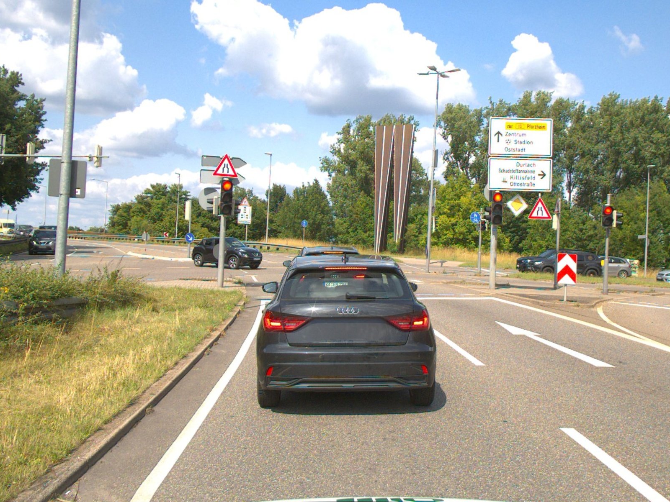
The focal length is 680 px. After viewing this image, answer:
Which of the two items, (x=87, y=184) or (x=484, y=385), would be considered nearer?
(x=484, y=385)

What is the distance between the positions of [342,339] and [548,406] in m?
2.17

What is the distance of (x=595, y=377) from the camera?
8.09m

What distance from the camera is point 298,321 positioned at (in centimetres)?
614

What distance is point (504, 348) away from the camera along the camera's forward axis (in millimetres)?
10233

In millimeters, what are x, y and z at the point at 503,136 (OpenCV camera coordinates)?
(5986, -3892, 23857)

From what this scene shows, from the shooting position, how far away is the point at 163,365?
7.98m

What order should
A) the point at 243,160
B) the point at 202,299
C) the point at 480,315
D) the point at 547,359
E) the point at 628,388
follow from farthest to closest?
the point at 243,160 → the point at 202,299 → the point at 480,315 → the point at 547,359 → the point at 628,388

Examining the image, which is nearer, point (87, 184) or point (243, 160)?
point (87, 184)

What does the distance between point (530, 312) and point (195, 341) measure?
871 cm

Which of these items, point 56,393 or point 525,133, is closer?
point 56,393

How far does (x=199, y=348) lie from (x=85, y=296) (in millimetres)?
2845

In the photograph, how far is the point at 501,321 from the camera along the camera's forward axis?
532 inches

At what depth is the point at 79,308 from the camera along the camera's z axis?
1105 cm

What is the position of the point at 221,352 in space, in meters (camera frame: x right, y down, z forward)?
(-1.64, 1.40, 9.87)

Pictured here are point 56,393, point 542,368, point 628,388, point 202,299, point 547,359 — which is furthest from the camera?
point 202,299

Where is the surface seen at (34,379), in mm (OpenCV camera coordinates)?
(-2933, 1195, 6694)

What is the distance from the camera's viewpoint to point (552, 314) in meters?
15.1

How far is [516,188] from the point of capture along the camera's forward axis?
2372 centimetres

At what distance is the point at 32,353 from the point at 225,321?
5469mm

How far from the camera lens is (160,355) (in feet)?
27.6

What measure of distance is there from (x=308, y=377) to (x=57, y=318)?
484 cm

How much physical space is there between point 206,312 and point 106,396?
23.2 feet
